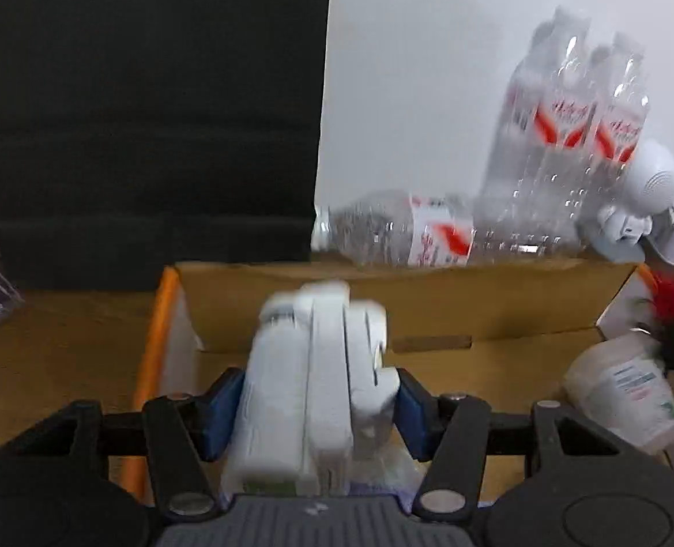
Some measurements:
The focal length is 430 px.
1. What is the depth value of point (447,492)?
Maybe 63 mm.
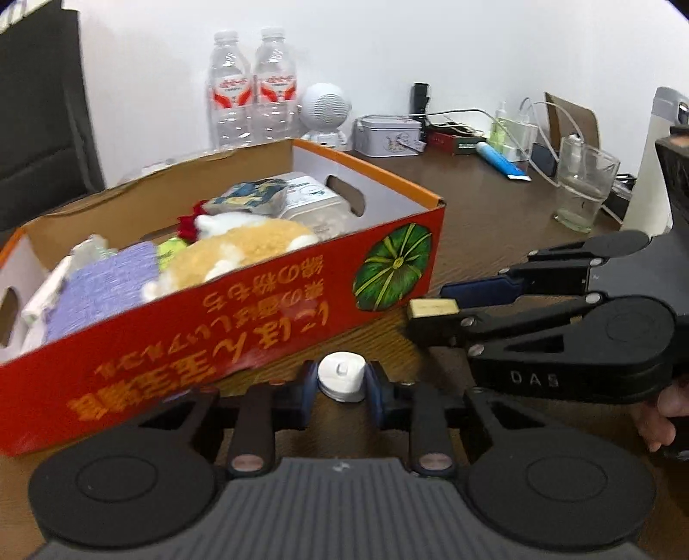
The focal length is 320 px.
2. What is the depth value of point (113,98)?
Maybe 291 mm.
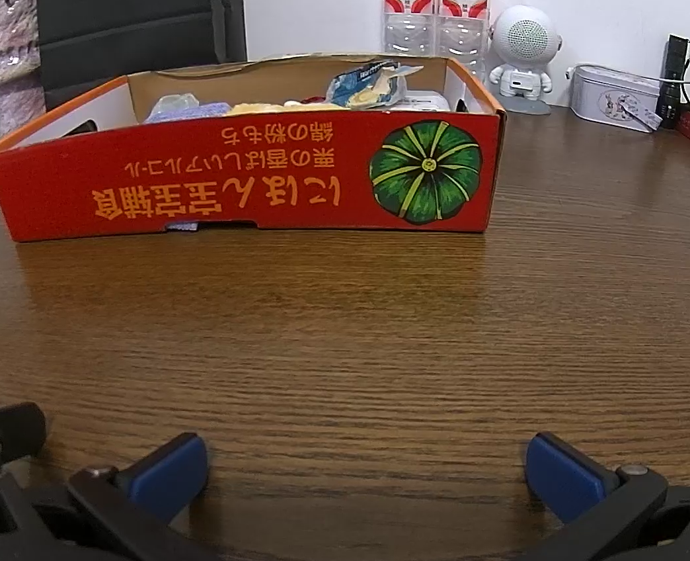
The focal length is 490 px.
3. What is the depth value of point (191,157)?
Maybe 265 mm.
